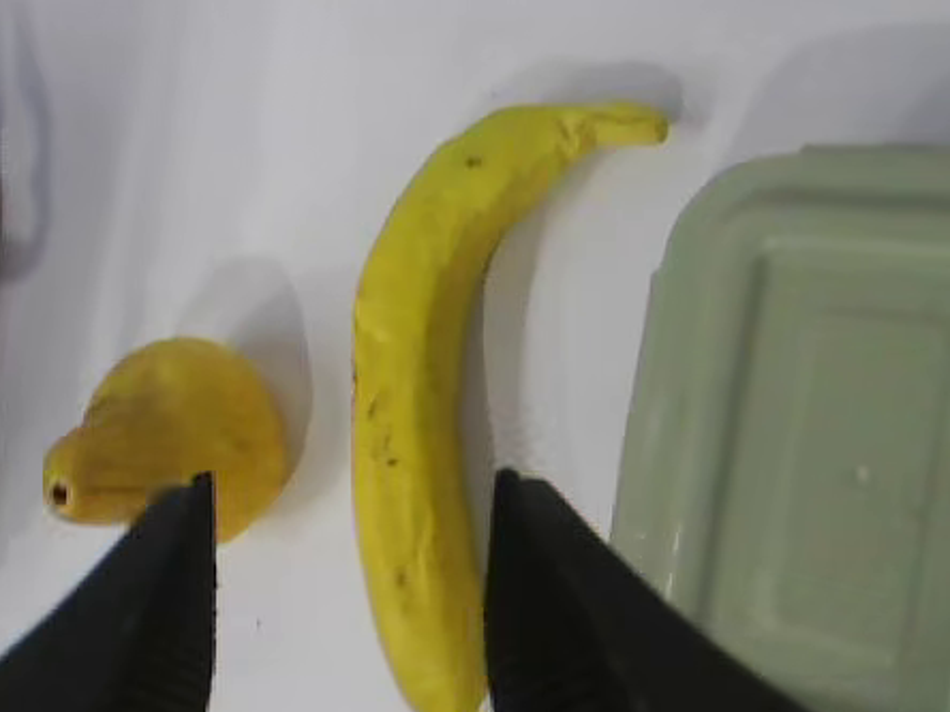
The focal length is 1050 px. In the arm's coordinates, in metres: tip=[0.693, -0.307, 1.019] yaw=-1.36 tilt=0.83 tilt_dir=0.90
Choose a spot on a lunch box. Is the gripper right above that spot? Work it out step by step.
Lunch box: at (833, 552)
Where the gripper would land: (697, 530)
Gap right in the image ≈ 0.029 m
Gap up in the image ≈ -0.005 m
Image right, in the arm's axes = (cos(yaw), sin(yaw)) = (cos(-1.36), sin(-1.36)) = (0.209, -0.978)
Image up, in the arm's axes = (-sin(yaw), cos(yaw)) = (0.978, 0.209)
Move = gap right × image right + gap up × image up = 0.029 × (0.209, -0.978) + (-0.005) × (0.978, 0.209) = (0.001, -0.029) m
Target = tip + move = (0.693, -0.307) + (0.001, -0.029) = (0.694, -0.336) m
Length of the move = √(0.001² + (-0.029)²) = 0.029 m
Lined up (within 0.02 m)? 0.029 ≥ 0.02, so no
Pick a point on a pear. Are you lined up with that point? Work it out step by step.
Pear: at (172, 439)
Where the gripper would land: (697, 530)
Gap right in the image ≈ -0.170 m
Gap up in the image ≈ 0.028 m
Image right, in the arm's axes = (cos(yaw), sin(yaw)) = (cos(-1.36), sin(-1.36)) = (0.209, -0.978)
Image up, in the arm's axes = (-sin(yaw), cos(yaw)) = (0.978, 0.209)
Move = gap right × image right + gap up × image up = -0.170 × (0.209, -0.978) + 0.028 × (0.978, 0.209) = (-0.008, 0.172) m
Target = tip + move = (0.693, -0.307) + (-0.008, 0.172) = (0.685, -0.135) m
Length of the move = √((-0.008)² + 0.172²) = 0.172 m
Lined up (within 0.02 m)? 0.172 ≥ 0.02, so no
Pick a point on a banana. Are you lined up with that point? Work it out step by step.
Banana: at (433, 422)
Where the gripper would land: (697, 530)
Gap right in the image ≈ -0.086 m
Gap up in the image ≈ 0.032 m
Image right, in the arm's axes = (cos(yaw), sin(yaw)) = (cos(-1.36), sin(-1.36)) = (0.209, -0.978)
Image up, in the arm's axes = (-sin(yaw), cos(yaw)) = (0.978, 0.209)
Move = gap right × image right + gap up × image up = -0.086 × (0.209, -0.978) + 0.032 × (0.978, 0.209) = (0.013, 0.091) m
Target = tip + move = (0.693, -0.307) + (0.013, 0.091) = (0.706, -0.216) m
Length of the move = √(0.013² + 0.091²) = 0.092 m
Lined up (within 0.02 m)? 0.092 ≥ 0.02, so no
